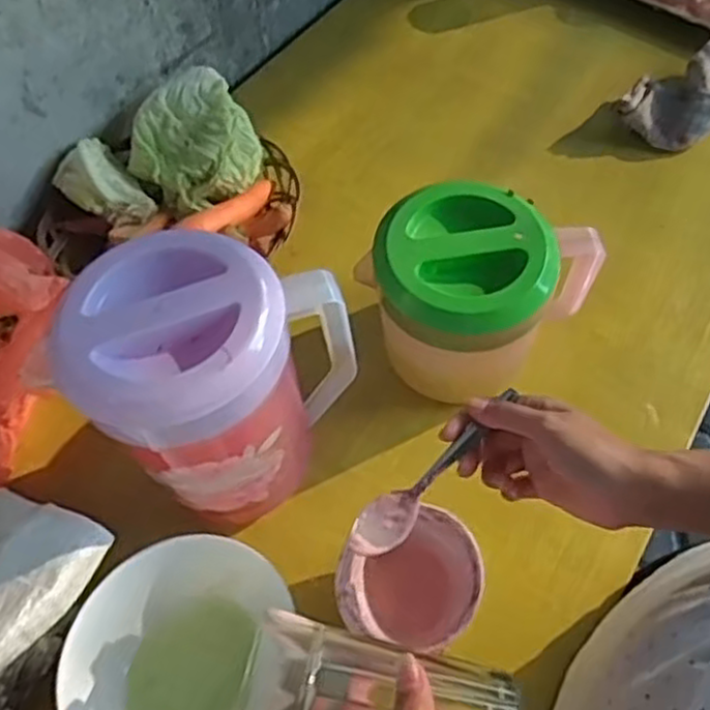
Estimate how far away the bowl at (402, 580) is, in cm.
53.6
